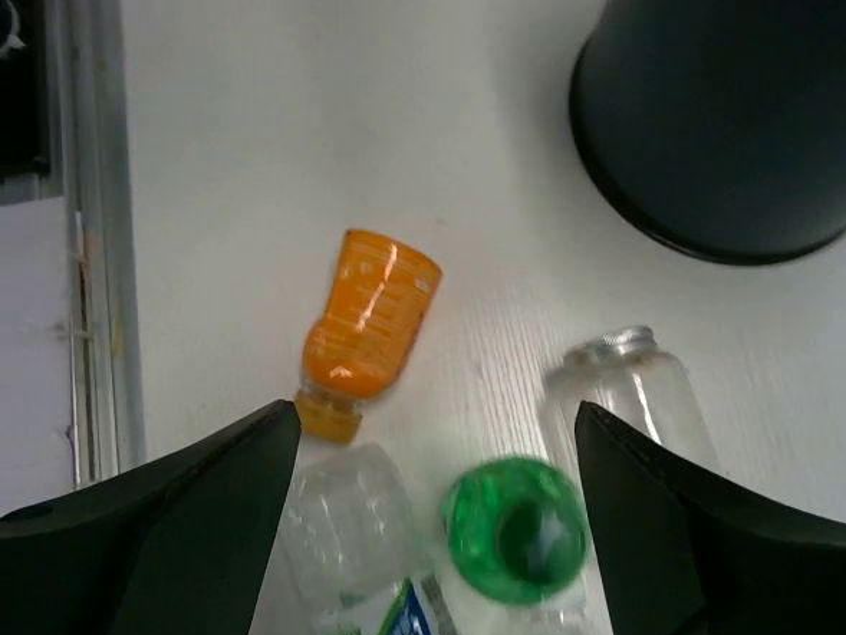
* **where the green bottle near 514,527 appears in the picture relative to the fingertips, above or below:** below
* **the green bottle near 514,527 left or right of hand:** right
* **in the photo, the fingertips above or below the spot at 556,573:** above
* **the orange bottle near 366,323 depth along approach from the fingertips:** 124 millimeters
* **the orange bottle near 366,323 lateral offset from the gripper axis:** 45 millimeters left
